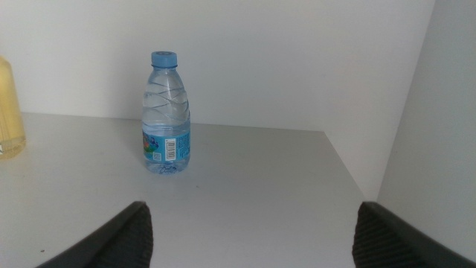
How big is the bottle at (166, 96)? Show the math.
Real span: about 17.1 cm
Endpoints: (166, 51), (166, 173)
Span in the image = 173 - 51 = 122 px
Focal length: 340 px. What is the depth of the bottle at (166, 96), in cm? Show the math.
Depth = focal length * real span / span in the image = 340 * 17.1 / 122 = 47.7 cm
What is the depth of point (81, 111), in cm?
66.2
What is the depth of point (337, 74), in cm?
63.1
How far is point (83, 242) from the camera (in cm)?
8.7
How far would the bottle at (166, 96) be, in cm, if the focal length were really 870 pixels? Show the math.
Depth = focal length * real span / span in the image = 870 * 17.1 / 122 = 121.9 cm
